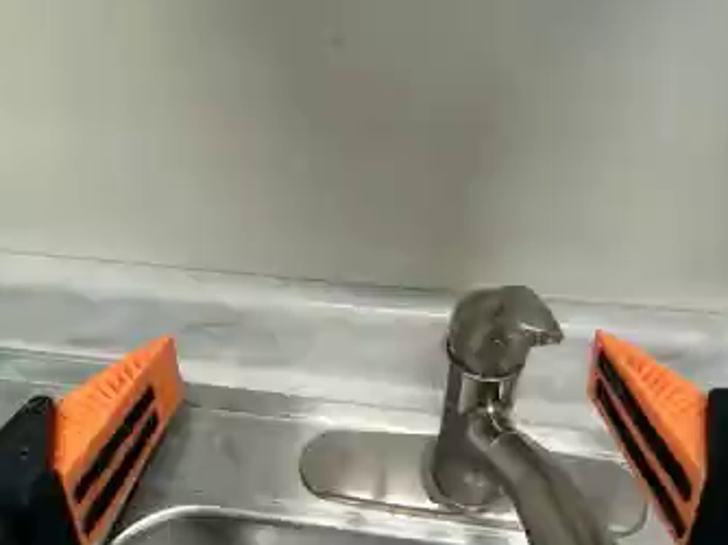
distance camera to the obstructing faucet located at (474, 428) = 0.304 meters.
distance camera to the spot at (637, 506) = 0.392 meters.
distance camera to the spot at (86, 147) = 0.389 meters.
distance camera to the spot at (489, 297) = 0.281 meters.
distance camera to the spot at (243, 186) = 0.391 meters.
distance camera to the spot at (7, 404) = 0.511 meters.
